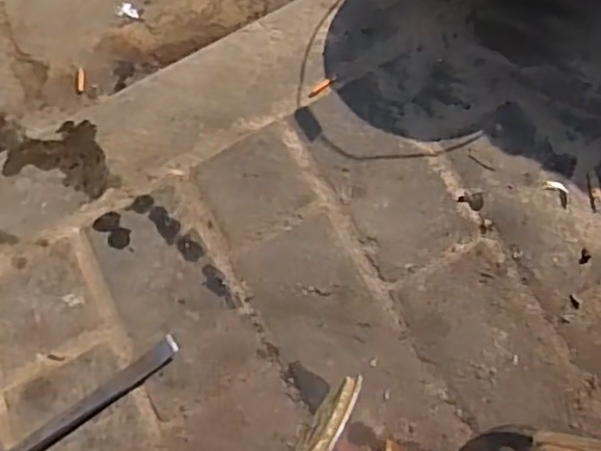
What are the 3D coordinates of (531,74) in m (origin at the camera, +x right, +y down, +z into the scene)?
(0.273, -0.178, 0.762)

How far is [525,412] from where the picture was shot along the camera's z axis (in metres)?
0.622

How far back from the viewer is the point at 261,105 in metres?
0.807

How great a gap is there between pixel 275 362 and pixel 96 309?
7.79 inches

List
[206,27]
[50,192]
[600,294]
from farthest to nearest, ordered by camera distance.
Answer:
[206,27], [50,192], [600,294]

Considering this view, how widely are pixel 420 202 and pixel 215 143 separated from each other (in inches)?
9.83

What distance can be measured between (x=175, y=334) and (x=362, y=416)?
0.681 feet

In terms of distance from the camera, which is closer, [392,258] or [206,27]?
[392,258]

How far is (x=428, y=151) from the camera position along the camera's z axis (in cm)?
74.1

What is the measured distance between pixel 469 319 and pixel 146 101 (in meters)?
0.458

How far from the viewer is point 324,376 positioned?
667mm

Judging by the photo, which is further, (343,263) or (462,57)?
(462,57)

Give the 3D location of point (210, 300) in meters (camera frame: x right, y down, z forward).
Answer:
(-0.090, 0.077, 0.721)

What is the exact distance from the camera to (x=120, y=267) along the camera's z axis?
29.69 inches

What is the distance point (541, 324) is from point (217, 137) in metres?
0.417

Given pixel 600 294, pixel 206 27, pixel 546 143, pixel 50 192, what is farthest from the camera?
pixel 206 27

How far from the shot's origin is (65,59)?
1.104 metres

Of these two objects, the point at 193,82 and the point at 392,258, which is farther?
the point at 193,82

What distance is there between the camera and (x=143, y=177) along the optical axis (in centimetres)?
79.3

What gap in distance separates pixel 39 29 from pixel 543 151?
32.83 inches

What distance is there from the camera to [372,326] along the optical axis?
26.66 inches

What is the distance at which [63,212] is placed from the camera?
794 mm

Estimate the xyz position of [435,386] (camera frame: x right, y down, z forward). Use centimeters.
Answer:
(13.1, 15.5, 64.7)
